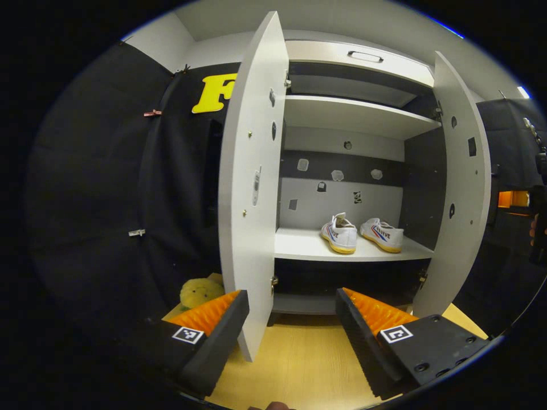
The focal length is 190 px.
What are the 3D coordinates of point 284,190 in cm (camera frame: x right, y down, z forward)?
(4.2, -6.3, 69.5)

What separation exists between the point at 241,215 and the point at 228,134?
0.10 m

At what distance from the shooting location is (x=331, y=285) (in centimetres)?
56.1

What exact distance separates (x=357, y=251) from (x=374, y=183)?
35.8 centimetres

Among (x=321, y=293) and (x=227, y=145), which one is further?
(x=321, y=293)

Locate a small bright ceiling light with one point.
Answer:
(522, 91)

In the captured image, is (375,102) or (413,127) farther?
(375,102)

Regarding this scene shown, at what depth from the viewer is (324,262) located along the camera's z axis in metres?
0.69

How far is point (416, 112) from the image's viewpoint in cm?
42.4

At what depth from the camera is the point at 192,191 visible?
825 mm

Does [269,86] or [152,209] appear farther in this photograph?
[152,209]

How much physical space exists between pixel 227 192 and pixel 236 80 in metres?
0.14

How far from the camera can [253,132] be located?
20.4cm

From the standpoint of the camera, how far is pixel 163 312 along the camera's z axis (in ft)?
2.58

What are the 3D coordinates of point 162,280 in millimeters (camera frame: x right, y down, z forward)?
(-669, 494, 839)

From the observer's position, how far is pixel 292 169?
0.68 metres

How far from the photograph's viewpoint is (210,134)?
786mm

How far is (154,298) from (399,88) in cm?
161.1

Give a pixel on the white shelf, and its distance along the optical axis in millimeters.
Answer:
(303,249), 461 millimeters
